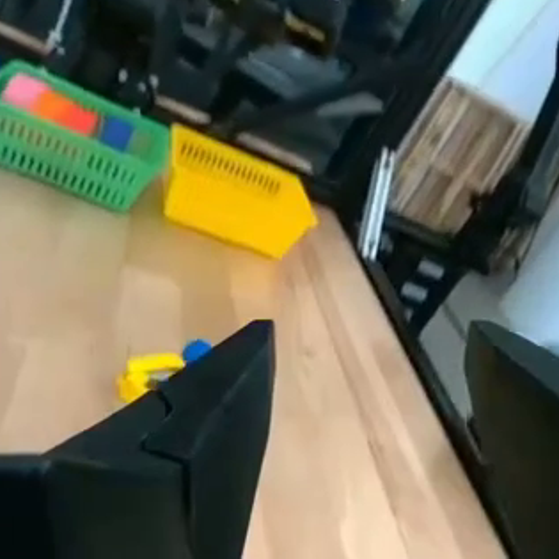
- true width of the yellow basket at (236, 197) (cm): 14
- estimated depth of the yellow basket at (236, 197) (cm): 53
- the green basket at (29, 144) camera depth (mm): 459
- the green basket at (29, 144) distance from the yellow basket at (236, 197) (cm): 18
